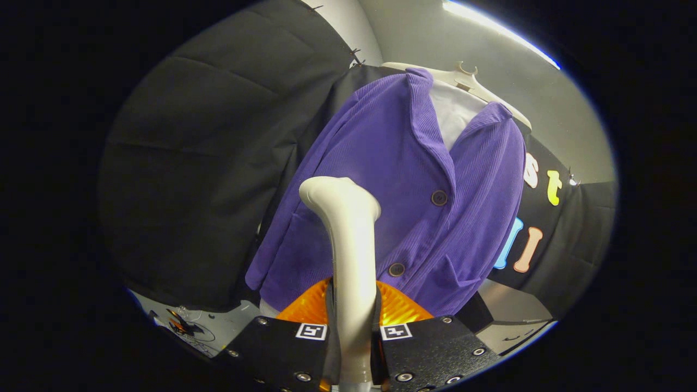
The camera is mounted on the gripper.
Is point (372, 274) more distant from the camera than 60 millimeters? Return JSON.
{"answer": true}
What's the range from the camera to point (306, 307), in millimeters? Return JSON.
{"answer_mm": 87}
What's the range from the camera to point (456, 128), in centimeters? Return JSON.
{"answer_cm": 23.5}
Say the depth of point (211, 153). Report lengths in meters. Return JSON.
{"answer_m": 0.471}
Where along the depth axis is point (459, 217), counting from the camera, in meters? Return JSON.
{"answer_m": 0.207}
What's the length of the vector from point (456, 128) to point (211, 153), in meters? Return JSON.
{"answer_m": 0.735}
